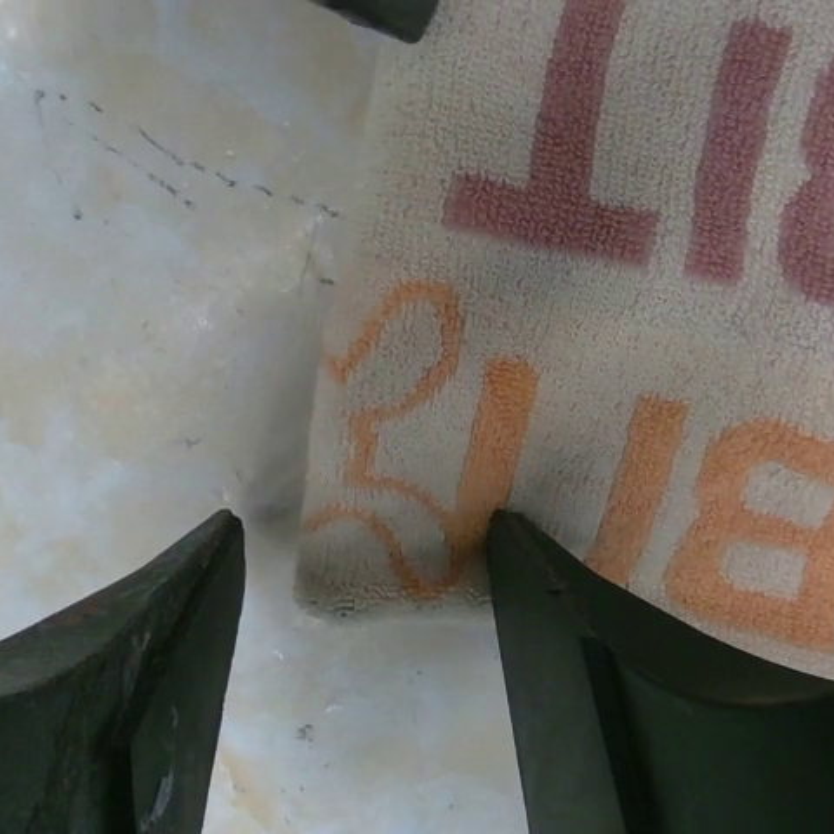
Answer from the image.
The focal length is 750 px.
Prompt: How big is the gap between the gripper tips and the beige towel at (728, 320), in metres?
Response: around 0.076m

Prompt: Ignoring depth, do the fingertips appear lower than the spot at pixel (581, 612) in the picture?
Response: no

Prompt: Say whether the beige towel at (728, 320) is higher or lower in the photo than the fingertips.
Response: higher

